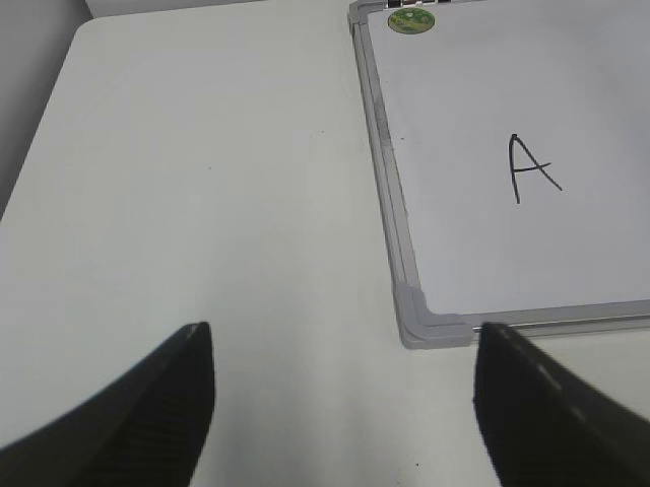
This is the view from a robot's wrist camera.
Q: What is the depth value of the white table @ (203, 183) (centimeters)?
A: 47.5cm
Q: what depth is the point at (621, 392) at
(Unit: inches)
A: 13.4in
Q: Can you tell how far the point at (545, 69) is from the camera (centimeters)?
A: 53.0cm
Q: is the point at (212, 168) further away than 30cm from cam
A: yep
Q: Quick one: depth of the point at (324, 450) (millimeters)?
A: 329mm
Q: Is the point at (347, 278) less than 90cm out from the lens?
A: yep
